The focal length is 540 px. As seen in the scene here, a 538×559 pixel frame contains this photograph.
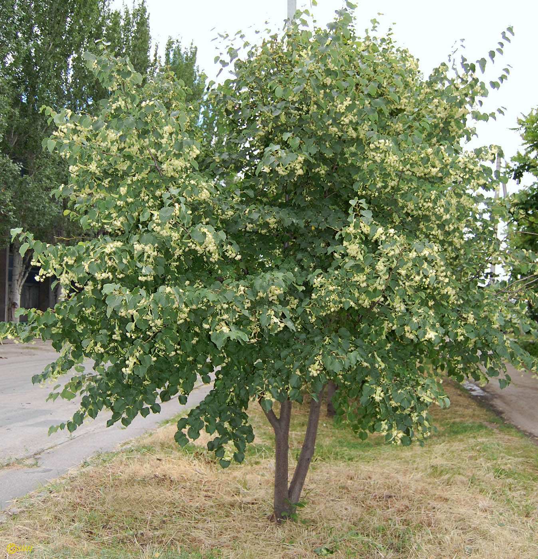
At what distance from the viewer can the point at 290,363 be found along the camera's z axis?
3.95 m

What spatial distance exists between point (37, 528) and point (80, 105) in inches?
907

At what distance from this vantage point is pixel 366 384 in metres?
3.98

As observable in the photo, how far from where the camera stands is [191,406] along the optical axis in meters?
11.7

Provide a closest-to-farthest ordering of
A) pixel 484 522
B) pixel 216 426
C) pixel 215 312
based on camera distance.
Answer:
pixel 215 312, pixel 216 426, pixel 484 522

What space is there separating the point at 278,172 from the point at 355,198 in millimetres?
623

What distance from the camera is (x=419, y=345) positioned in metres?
4.65

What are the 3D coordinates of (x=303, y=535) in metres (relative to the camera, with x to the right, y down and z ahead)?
(0.32, 2.37, 5.00)

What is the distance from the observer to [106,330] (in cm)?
369

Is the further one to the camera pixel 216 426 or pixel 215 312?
pixel 216 426

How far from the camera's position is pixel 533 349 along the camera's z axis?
44.4 ft

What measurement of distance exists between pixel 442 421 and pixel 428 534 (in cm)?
615

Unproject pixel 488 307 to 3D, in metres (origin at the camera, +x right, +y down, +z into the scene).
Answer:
(1.74, 0.22, 4.29)

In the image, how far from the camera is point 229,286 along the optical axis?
11.3 ft

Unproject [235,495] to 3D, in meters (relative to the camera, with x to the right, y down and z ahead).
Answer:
(-0.38, 2.42, 6.06)

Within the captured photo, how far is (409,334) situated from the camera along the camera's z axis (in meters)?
3.69

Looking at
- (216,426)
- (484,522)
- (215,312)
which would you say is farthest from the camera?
(484,522)

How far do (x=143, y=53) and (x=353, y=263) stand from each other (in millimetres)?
26607

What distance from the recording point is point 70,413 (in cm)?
1055

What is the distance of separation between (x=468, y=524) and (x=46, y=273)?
15.1 ft

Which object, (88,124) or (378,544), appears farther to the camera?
(378,544)

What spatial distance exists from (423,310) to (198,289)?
148 centimetres

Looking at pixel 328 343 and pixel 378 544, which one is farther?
pixel 378 544
